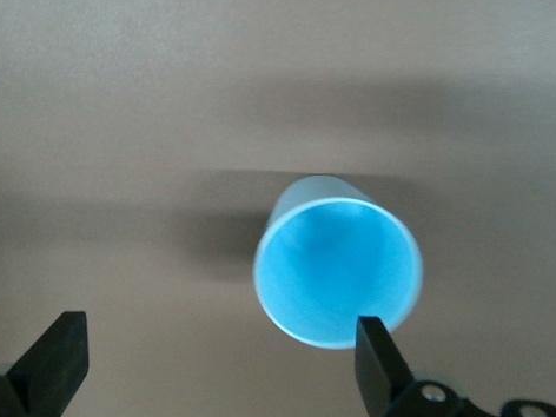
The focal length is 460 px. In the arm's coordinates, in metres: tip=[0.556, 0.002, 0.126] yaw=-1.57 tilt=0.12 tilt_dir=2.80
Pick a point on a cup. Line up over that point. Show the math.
Cup: pixel (337, 259)
Going straight down, the gripper lands at: (243, 222)
Gap right in the picture ~ 0.059 m
Gap up in the picture ~ -0.021 m
Picture right, in the arm's axes = (cos(yaw), sin(yaw)) = (cos(-1.57), sin(-1.57)) = (0.001, -1.000)
Picture up, in the arm's axes = (-sin(yaw), cos(yaw)) = (1.000, 0.001)
Move = gap right * picture right + gap up * picture up = 0.059 * (0.001, -1.000) + (-0.021) * (1.000, 0.001) = (-0.021, -0.059) m
Target = tip + move = (0.556, 0.002) + (-0.021, -0.059) = (0.535, -0.057) m
Distance to move = sqrt((-0.021)**2 + (-0.059)**2) = 0.063 m
Lined up already (within 0.02 m)? 0.063 >= 0.02, so no
